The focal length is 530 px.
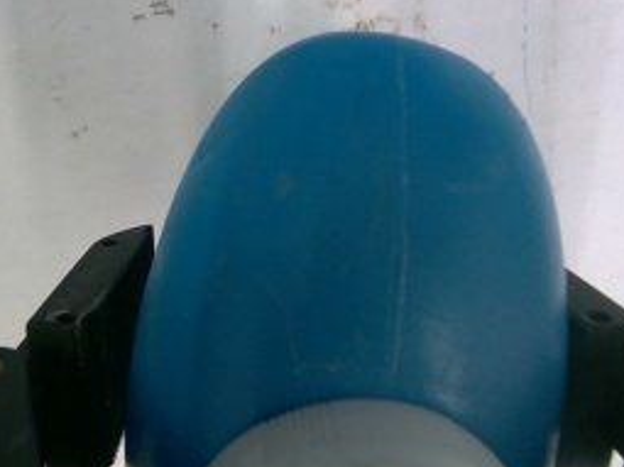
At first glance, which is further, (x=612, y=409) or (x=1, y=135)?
(x=1, y=135)

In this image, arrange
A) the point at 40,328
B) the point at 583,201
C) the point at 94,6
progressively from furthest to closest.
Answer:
1. the point at 583,201
2. the point at 94,6
3. the point at 40,328

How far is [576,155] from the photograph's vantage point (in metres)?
0.223

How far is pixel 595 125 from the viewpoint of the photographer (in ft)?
0.722

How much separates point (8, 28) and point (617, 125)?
24.1cm

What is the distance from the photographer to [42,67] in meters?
0.199

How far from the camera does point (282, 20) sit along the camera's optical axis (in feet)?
0.662

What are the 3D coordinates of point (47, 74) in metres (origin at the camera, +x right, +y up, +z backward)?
(-0.105, 0.063, -0.200)

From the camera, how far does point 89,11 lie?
0.196m

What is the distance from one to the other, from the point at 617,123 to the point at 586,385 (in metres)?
0.174

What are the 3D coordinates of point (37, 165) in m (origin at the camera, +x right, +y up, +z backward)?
(-0.113, 0.028, -0.208)

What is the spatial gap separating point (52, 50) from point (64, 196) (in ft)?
0.192

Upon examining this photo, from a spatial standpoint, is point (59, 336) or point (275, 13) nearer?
point (59, 336)

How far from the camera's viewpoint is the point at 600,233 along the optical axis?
23.2 cm

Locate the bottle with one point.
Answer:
[375, 221]

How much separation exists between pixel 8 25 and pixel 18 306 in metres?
0.118

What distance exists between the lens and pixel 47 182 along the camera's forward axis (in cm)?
21.1

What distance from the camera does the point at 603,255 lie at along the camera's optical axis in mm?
234
